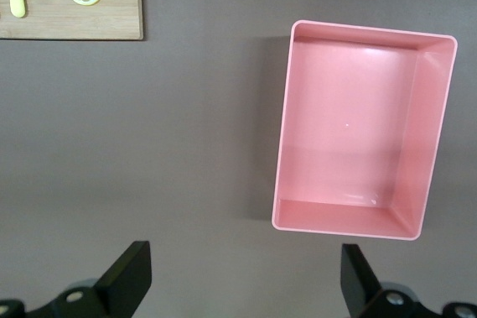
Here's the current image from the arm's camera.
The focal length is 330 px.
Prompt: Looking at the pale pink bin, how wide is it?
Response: about 10.0 in

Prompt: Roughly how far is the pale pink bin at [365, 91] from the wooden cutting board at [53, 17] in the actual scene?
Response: about 21.6 in

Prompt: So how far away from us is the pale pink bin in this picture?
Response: about 22.5 in

